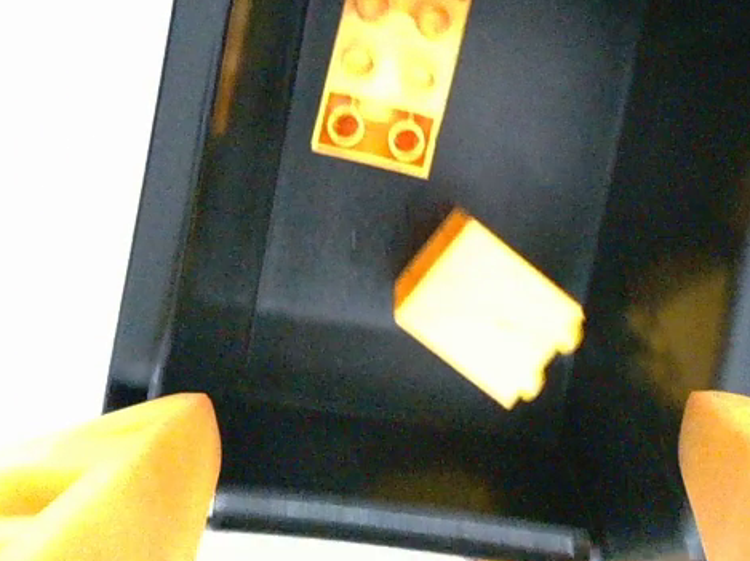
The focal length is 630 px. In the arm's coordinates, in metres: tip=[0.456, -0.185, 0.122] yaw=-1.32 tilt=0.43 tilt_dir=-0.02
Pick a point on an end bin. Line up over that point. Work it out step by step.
End bin: at (163, 205)
Spot straight below the gripper: (413, 320)
Offset right in the image ≈ -0.046 m
Offset up in the image ≈ 0.033 m
Image right, in the arm's axes = (cos(yaw), sin(yaw)) = (cos(-1.32), sin(-1.32)) = (0.248, -0.969)
Image up, in the arm's axes = (-sin(yaw), cos(yaw)) = (0.969, 0.248)
Move = offset right × image right + offset up × image up = -0.046 × (0.248, -0.969) + 0.033 × (0.969, 0.248) = (0.021, 0.053) m
New position = tip + move = (0.456, -0.185) + (0.021, 0.053) = (0.477, -0.132) m
Length of the move = √(0.021² + 0.053²) = 0.057 m
Already lined up (within 0.02 m)? 0.057 ≥ 0.02, so no
